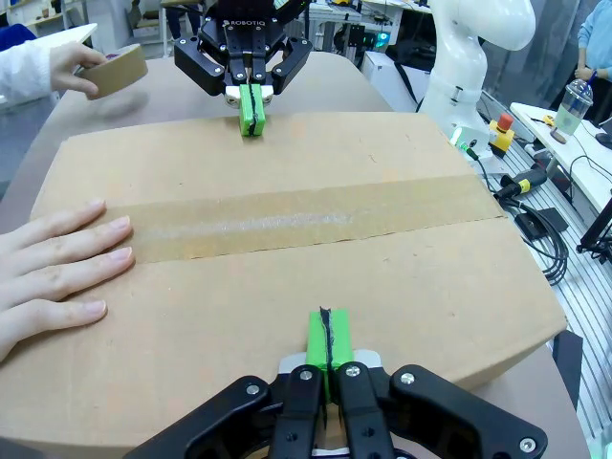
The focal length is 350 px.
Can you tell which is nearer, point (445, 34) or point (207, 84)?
point (207, 84)

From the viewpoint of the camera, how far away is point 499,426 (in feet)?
0.225

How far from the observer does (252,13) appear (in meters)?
0.274

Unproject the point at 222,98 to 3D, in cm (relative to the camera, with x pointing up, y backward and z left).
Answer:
(21.9, -52.2, 13.2)

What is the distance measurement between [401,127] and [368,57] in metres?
1.827

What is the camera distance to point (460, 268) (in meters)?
0.200

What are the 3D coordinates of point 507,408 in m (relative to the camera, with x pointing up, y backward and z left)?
(-0.153, -0.237, -0.177)

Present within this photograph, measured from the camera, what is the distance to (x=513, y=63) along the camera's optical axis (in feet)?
8.836

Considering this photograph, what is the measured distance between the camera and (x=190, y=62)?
256mm

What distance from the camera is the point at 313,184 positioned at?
241 millimetres

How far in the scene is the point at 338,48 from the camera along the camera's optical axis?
2.035 metres

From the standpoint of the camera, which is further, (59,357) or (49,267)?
(49,267)

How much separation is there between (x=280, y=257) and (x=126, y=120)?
0.413 metres

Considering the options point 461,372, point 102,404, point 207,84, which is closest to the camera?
point 102,404

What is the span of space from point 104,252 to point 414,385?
0.606 feet

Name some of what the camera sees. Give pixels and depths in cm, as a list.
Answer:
- tape roll [117, 73]: 39.1 cm
- bench [591, 172]: 69.1 cm
- lidded plastic cup [573, 100]: 67.1 cm

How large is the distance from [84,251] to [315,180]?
0.527 ft

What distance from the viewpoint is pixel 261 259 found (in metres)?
0.195
